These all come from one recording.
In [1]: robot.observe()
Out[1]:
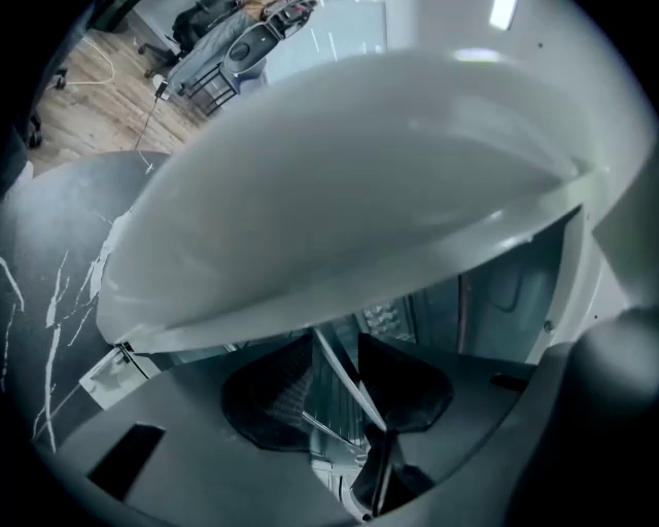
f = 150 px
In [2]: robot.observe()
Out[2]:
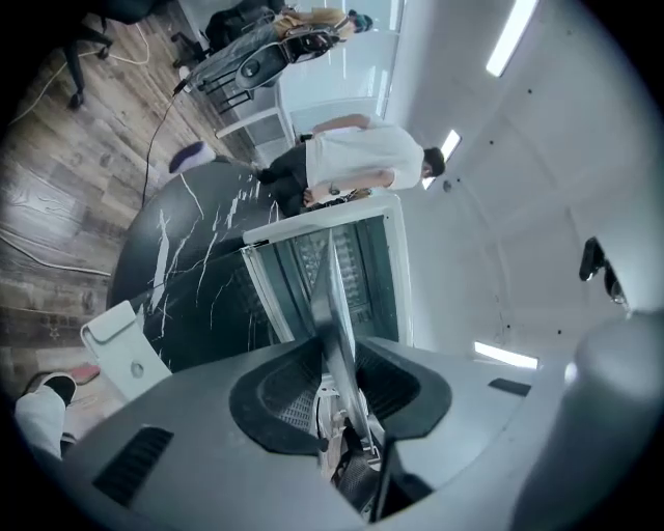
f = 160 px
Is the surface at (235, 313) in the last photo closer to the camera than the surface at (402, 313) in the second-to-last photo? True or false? True
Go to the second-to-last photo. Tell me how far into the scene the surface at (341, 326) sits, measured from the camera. About 321mm
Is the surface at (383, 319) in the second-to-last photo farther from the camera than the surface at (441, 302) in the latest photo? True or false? False
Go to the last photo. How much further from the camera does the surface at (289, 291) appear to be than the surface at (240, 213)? About 50mm
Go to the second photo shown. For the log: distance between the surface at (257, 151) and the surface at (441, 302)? About 4837mm
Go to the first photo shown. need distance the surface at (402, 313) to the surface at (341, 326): About 133mm
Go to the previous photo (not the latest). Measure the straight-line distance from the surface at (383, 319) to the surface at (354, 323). About 62mm
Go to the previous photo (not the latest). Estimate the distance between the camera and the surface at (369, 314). About 308mm
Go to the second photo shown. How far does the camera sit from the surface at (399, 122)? About 2348mm
